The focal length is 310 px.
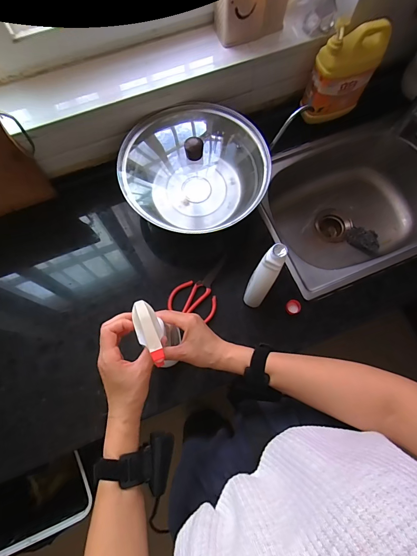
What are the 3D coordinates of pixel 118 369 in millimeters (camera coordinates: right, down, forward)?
(-113, 115, 385)

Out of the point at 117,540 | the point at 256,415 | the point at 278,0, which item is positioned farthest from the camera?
the point at 278,0

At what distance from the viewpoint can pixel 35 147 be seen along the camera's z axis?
661 mm

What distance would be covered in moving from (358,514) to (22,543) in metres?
0.76

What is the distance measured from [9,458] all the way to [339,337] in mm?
727

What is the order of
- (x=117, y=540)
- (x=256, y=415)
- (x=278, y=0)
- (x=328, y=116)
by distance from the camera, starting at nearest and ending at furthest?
(x=117, y=540)
(x=256, y=415)
(x=278, y=0)
(x=328, y=116)

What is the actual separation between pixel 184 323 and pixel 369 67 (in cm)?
71.5

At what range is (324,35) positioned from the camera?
2.210 feet

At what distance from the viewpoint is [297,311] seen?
67.5 centimetres

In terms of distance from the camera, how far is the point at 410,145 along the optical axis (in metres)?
0.81

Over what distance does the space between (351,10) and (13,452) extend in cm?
114.5

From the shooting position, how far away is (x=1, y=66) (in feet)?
1.98

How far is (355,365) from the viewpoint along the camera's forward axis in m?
0.38

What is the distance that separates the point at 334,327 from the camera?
0.68 m

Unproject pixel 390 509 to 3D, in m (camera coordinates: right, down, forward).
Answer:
(0.109, 0.139, 0.184)

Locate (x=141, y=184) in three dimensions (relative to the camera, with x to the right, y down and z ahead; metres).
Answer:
(-0.182, -0.257, 0.843)

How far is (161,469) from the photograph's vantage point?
0.40 meters

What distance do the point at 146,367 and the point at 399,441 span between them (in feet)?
0.98

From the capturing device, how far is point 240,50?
683 millimetres

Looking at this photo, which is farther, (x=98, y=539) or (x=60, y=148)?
(x=60, y=148)

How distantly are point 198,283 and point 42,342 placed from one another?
358mm

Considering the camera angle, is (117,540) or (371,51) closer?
(117,540)

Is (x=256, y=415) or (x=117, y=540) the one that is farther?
(x=256, y=415)
